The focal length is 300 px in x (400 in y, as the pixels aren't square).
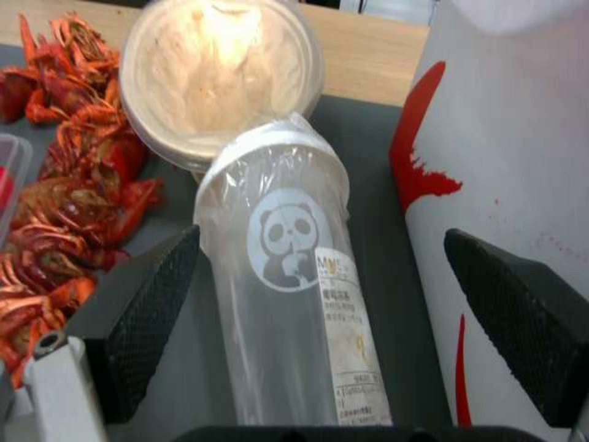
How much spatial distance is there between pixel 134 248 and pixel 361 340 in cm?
16.5

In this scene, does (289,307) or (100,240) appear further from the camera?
(100,240)

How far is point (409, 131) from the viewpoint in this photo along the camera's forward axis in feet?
0.751

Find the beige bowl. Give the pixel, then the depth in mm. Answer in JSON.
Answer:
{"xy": [215, 73], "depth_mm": 292}

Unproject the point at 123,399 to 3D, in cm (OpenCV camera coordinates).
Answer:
(-4.3, 3.3, 7.4)

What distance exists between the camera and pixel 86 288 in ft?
0.521

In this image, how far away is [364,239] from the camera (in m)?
0.239

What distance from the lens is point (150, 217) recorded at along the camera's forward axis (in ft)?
0.728

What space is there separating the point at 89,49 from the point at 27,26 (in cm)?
5.7

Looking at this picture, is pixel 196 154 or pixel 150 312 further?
pixel 196 154

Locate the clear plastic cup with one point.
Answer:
(289, 276)

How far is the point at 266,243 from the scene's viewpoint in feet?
0.424

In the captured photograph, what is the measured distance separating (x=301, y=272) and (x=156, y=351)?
58mm

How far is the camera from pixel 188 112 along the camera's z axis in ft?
0.801

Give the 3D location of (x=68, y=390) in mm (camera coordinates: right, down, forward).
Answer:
(-47, 26, 61)

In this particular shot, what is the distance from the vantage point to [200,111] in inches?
10.26

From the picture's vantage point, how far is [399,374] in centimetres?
18.4

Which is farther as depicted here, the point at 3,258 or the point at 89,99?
the point at 89,99

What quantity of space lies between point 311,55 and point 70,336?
0.768 ft
